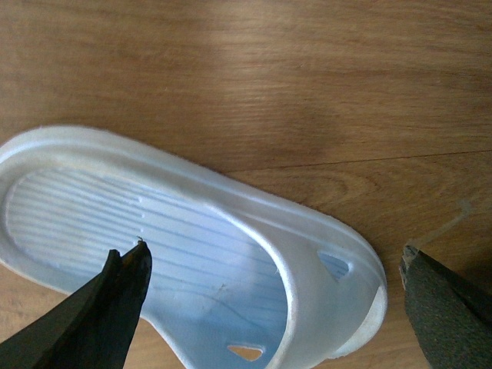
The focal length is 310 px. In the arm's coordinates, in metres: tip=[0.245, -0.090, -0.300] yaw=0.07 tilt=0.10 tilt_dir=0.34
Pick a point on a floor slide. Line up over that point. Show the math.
Floor slide: pixel (191, 231)
Where the gripper would land: (252, 175)
Error right in the picture: about -0.030 m
Error up in the picture: about -0.024 m
Picture right, in the arm's axes = (cos(yaw), sin(yaw)) = (cos(0.07), sin(0.07)) = (0.998, 0.070)
Picture up, in the arm's axes = (-sin(yaw), cos(yaw)) = (-0.070, 0.998)
Move = error right * picture right + error up * picture up = -0.030 * (0.998, 0.070) + (-0.024) * (-0.070, 0.998) = (-0.028, -0.026) m
Goal = tip + move = (0.245, -0.090) + (-0.028, -0.026) = (0.217, -0.116) m
Distance to move = sqrt((-0.028)^2 + (-0.026)^2) = 0.038 m
Lined up already (within 0.02 m)? 0.038 >= 0.02, so no
